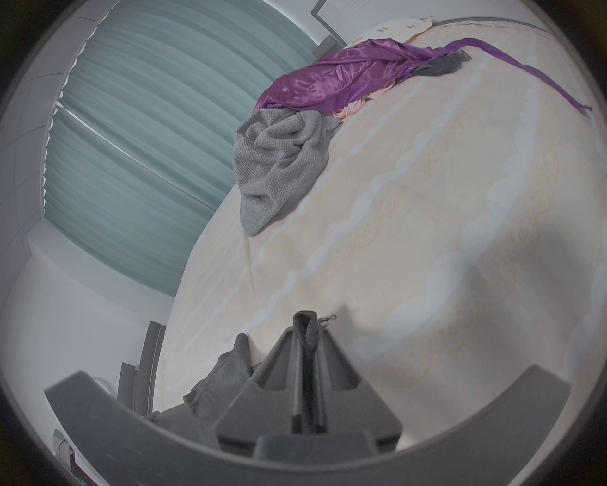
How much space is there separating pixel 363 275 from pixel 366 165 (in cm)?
10.7

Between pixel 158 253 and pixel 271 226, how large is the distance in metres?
2.142

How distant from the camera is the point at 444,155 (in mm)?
86

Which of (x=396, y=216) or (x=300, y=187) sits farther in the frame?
(x=300, y=187)

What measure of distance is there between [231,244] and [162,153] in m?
1.458

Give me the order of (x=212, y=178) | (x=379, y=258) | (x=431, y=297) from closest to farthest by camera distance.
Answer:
(x=431, y=297) < (x=379, y=258) < (x=212, y=178)

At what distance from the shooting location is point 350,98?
22.6 cm

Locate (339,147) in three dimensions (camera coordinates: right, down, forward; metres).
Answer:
(0.050, -0.131, 0.204)

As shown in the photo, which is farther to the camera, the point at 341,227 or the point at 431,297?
the point at 341,227

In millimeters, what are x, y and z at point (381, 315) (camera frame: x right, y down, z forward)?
(42, 39, 79)

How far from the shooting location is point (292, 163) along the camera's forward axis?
18.4 cm

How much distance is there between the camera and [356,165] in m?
0.155

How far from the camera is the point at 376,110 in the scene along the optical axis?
185 mm

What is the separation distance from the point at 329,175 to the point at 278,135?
0.095 metres

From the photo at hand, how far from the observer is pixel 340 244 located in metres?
0.123

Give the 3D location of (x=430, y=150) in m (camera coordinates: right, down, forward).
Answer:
(0.099, -0.072, 0.097)

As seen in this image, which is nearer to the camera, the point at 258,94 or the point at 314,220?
the point at 314,220

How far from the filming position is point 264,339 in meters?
0.132

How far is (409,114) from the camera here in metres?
0.131

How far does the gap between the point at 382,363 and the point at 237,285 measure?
0.201m

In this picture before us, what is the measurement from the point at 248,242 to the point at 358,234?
196mm

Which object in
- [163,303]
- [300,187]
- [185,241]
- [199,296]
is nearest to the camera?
[300,187]

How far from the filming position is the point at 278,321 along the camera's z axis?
130 millimetres
